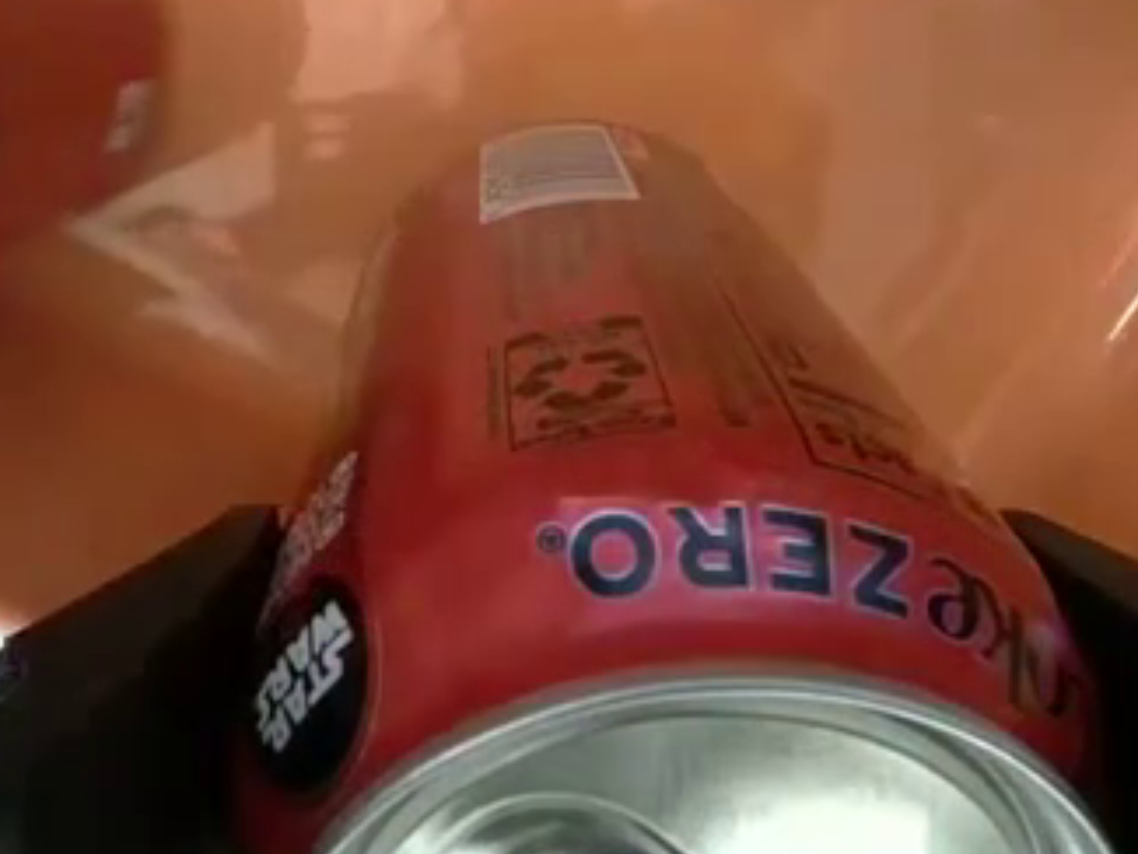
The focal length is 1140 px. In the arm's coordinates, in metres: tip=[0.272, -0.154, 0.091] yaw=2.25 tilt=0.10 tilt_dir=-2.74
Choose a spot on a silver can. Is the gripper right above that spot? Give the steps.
Silver can: at (684, 827)
Where the gripper would land: (594, 562)
Gap right in the picture ≈ 0.000 m
Gap up in the picture ≈ 0.001 m
Picture right, in the arm's axes = (cos(yaw), sin(yaw)) = (cos(2.25), sin(2.25)) = (-0.628, 0.778)
Picture up, in the arm's axes = (-sin(yaw), cos(yaw)) = (-0.778, -0.628)
Move = gap right × picture right + gap up × picture up = 0.000 × (-0.628, 0.778) + 0.001 × (-0.778, -0.628) = (-0.001, -0.001) m
Goal = tip + move = (0.272, -0.154) + (-0.001, -0.001) = (0.271, -0.155) m
Length of the move = √((-0.001)² + (-0.001)²) = 0.001 m
Lined up (within 0.02 m)? 0.001 < 0.02, so yes
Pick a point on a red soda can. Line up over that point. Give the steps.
Red soda can: at (663, 740)
Where the gripper would land: (594, 562)
Gap right in the picture ≈ -0.002 m
Gap up in the picture ≈ 0.008 m, ignoring height (the point only appears below the landing spot because of the viewpoint)
Picture right, in the arm's axes = (cos(yaw), sin(yaw)) = (cos(2.25), sin(2.25)) = (-0.628, 0.778)
Picture up, in the arm's axes = (-sin(yaw), cos(yaw)) = (-0.778, -0.628)
Move = gap right × picture right + gap up × picture up = -0.002 × (-0.628, 0.778) + 0.008 × (-0.778, -0.628) = (-0.005, -0.007) m
Goal = tip + move = (0.272, -0.154) + (-0.005, -0.007) = (0.267, -0.161) m
Length of the move = √((-0.005)² + (-0.007)²) = 0.009 m
Already lined up (within 0.02 m)? 0.009 < 0.02, so yes
